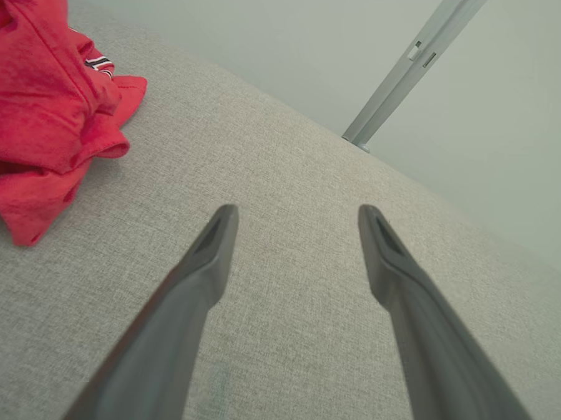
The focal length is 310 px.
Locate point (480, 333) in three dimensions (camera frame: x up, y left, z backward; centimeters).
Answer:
(-11.5, -18.6, -27.7)

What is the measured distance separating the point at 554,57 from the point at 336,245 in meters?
0.723

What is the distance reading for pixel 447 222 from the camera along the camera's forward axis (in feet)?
1.327

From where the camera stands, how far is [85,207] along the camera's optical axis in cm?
18.8

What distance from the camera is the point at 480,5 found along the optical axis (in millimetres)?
554

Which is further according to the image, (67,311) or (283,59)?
(283,59)

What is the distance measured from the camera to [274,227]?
24.6 cm

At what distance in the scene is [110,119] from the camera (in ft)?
0.596

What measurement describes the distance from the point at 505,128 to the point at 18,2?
88.8cm

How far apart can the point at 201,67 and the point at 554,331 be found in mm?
540

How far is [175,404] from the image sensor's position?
0.213ft

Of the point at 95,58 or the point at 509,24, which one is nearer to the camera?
the point at 95,58

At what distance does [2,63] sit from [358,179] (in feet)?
1.050

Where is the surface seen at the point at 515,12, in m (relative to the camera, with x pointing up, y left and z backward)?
(0.396, -0.472, -0.557)

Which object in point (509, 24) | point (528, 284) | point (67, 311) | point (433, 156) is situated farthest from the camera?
point (433, 156)

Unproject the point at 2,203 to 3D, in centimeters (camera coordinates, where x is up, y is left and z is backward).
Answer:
(0.3, 12.9, -14.0)

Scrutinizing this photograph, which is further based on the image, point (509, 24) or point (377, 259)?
point (509, 24)

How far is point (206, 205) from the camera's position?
0.230 metres

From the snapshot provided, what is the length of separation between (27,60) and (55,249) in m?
0.096

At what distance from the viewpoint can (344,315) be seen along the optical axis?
223mm

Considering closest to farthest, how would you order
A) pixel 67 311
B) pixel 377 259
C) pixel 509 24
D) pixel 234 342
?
pixel 377 259, pixel 67 311, pixel 234 342, pixel 509 24

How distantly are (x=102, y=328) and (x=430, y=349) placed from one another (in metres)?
0.156

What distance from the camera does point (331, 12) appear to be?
0.597 meters
